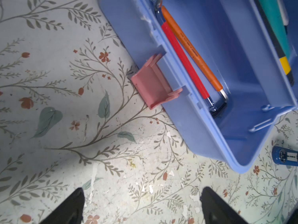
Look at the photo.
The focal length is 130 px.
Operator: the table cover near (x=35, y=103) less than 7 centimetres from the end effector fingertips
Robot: nope
